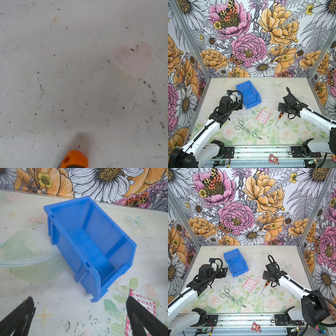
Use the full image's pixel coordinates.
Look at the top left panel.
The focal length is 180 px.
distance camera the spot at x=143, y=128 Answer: Approximately 0.171 m
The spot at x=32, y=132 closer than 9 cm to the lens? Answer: Nope
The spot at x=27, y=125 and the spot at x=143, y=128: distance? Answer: Approximately 0.112 m
